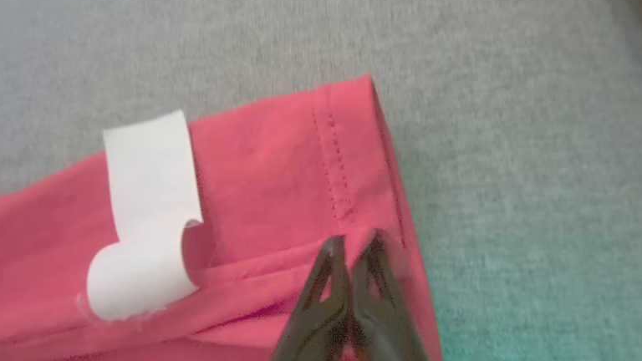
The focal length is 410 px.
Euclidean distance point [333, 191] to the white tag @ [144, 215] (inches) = 2
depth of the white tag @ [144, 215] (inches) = 5
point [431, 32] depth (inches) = 6
